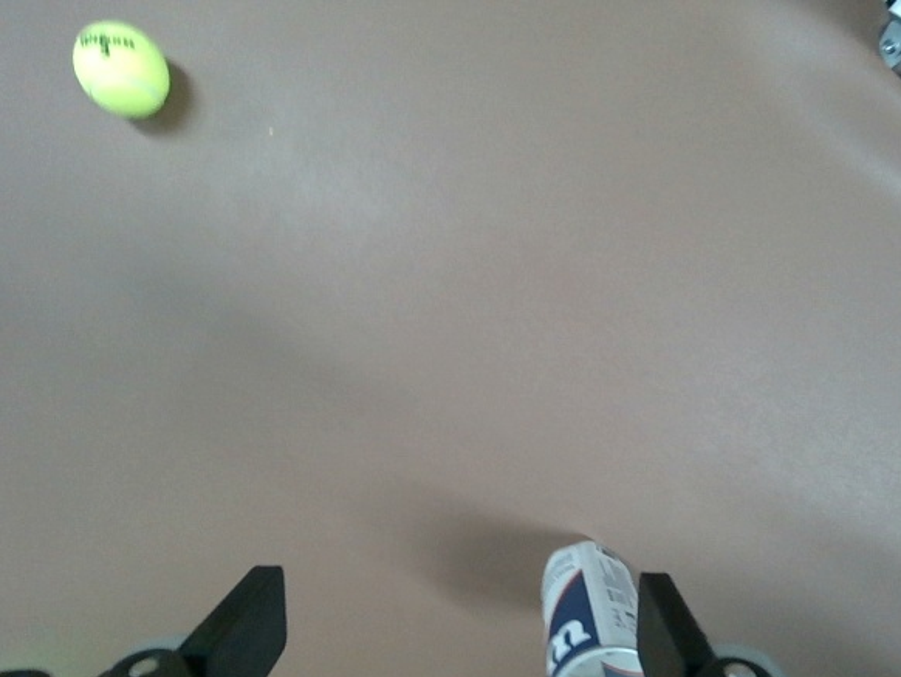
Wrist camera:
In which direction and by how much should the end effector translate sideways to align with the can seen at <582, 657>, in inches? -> It's 2.3 inches right.
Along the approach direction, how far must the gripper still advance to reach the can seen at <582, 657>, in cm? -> 17.3 centimeters more.
